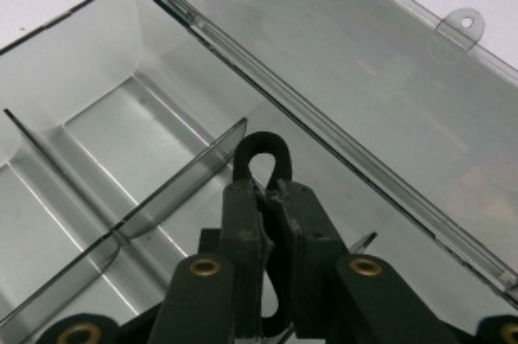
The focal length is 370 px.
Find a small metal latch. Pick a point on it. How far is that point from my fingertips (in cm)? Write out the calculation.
Where the fingertips would meet: at (262, 209), depth: about 11.2 cm
Small metal latch: at (461, 26), depth: about 19.0 cm
Forward = object depth - fingertip depth = 19.0 - 11.2 = 7.8 cm
Right of the fingertips: about 11.0 cm
Down from the fingertips: about -9.1 cm
Distance = sqrt(forward^2 + right^2 + down^2) = sqrt(7.8^2 + 11.0^2 + (-9.1)^2) = 16.3 cm
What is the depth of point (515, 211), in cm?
15.2
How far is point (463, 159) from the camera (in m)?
0.160
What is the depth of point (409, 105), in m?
0.168
